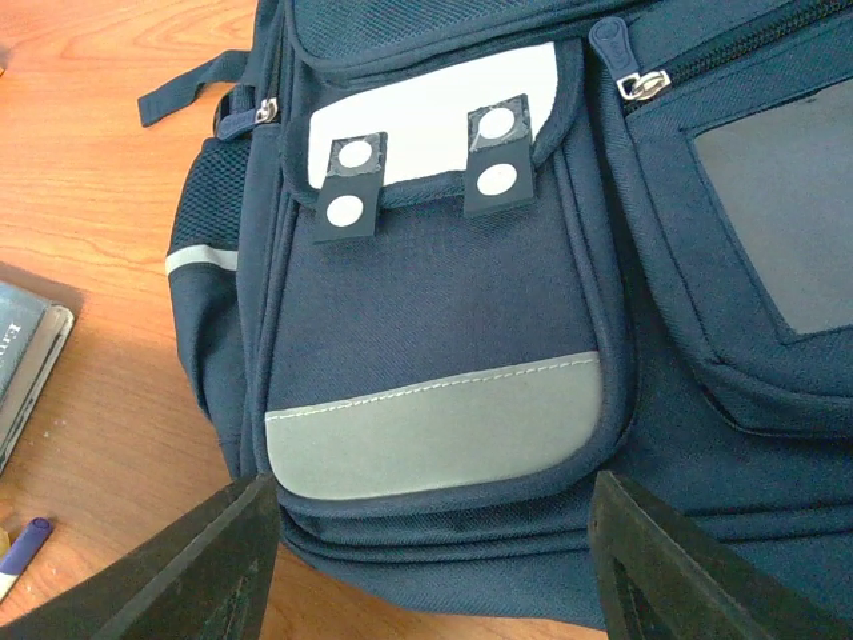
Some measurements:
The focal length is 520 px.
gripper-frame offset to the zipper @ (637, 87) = 70 mm to the right / 66 mm up / 128 mm forward
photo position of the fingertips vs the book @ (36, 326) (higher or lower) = lower
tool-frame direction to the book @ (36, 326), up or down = down
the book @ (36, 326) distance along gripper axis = 215 mm
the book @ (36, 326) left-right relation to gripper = left
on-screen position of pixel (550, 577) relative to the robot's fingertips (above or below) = below
